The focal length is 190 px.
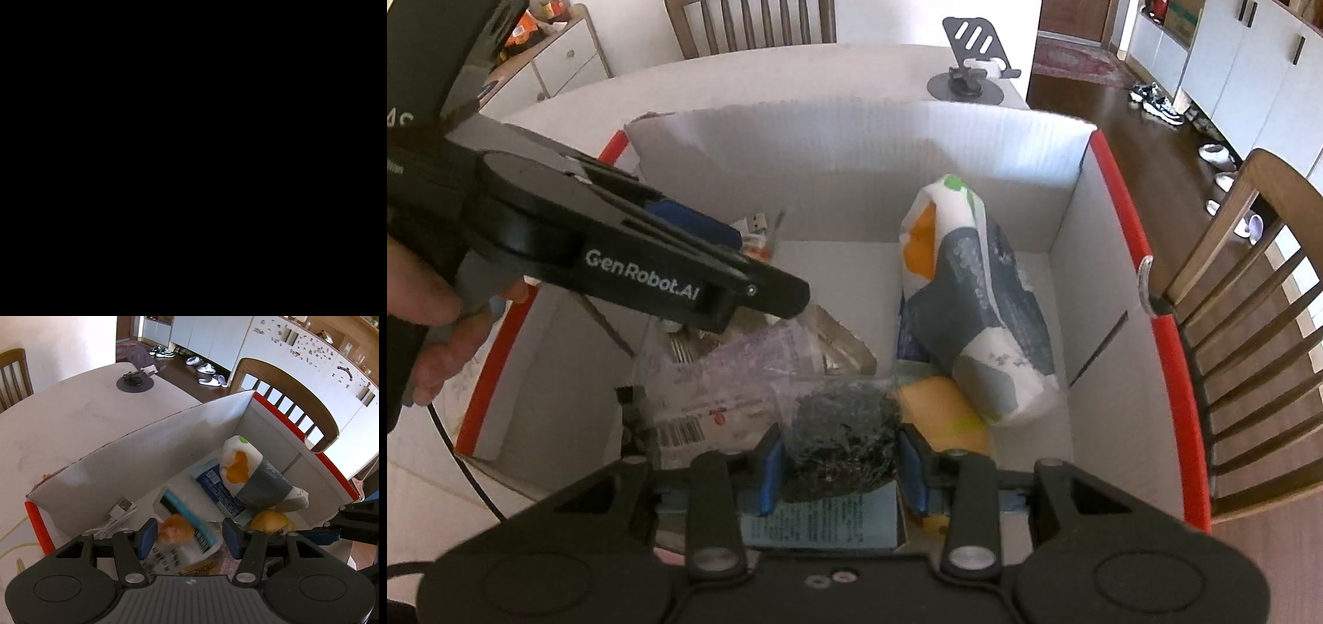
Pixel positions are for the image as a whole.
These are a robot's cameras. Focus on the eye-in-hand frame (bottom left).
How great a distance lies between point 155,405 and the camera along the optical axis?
342 mm

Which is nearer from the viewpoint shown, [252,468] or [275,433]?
[252,468]

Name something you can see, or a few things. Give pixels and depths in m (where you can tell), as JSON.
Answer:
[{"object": "snack packet", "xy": [185, 534], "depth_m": 0.141}, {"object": "white USB cable", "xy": [121, 511]}, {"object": "black phone stand", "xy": [135, 380], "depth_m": 0.375}, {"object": "blue-and-white carton", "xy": [218, 491], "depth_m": 0.242}, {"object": "white tabletop", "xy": [65, 422], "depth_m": 0.276}]

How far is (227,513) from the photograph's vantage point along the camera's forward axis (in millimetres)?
231

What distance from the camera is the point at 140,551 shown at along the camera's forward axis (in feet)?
0.297

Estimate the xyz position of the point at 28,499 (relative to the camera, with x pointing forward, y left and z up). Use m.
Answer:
(0.095, 0.112, -0.019)

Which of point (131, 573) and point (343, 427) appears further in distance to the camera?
point (343, 427)

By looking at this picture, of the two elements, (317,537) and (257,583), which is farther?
(317,537)

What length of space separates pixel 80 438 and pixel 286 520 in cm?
31.9

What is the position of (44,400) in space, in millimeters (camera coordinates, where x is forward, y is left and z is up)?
(297, 309, 152)

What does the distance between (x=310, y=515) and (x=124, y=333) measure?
321.1 cm

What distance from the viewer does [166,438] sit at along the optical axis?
0.182m

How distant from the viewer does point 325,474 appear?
0.660 feet

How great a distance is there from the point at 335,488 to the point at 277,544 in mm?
183

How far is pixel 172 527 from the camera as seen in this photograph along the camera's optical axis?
0.142m

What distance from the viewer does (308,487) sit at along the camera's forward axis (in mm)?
231

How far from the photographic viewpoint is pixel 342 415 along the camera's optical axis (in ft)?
3.966

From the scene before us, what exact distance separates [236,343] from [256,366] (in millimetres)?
1342
